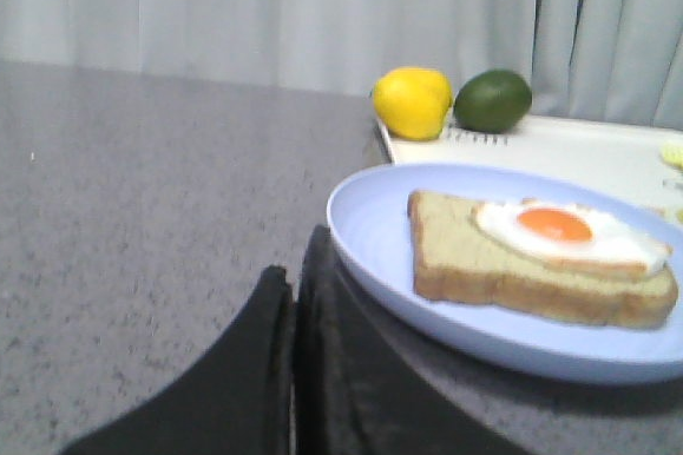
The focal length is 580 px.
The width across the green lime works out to 7.9 centimeters.
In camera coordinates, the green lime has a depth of 62.2 centimeters.
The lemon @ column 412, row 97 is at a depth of 57.2 centimeters.
